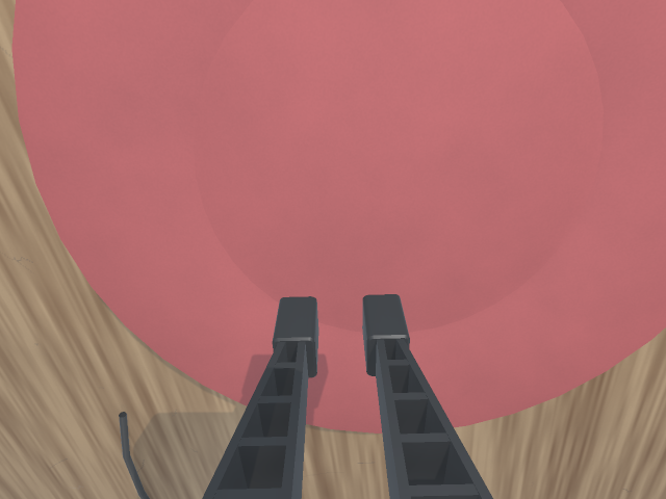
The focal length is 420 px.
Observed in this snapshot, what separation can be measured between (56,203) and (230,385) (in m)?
0.10

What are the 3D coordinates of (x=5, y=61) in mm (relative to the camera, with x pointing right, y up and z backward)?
(-111, 64, -142)

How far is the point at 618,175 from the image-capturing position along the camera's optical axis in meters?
0.15

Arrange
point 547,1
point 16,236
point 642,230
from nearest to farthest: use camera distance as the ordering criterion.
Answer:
1. point 547,1
2. point 642,230
3. point 16,236

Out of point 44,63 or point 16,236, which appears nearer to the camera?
point 44,63

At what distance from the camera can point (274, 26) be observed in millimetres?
130

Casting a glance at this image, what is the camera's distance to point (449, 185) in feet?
0.50

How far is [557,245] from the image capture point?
0.16 metres

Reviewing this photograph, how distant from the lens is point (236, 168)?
0.501ft

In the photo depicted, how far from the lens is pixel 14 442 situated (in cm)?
24.1

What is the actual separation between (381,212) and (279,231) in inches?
1.60

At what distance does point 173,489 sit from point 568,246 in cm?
26.0

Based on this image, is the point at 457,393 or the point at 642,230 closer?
the point at 642,230

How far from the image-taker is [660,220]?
149mm

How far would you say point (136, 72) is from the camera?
132 millimetres

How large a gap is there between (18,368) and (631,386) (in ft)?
1.00

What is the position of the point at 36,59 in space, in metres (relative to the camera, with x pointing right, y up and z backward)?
(-0.091, 0.058, -0.128)
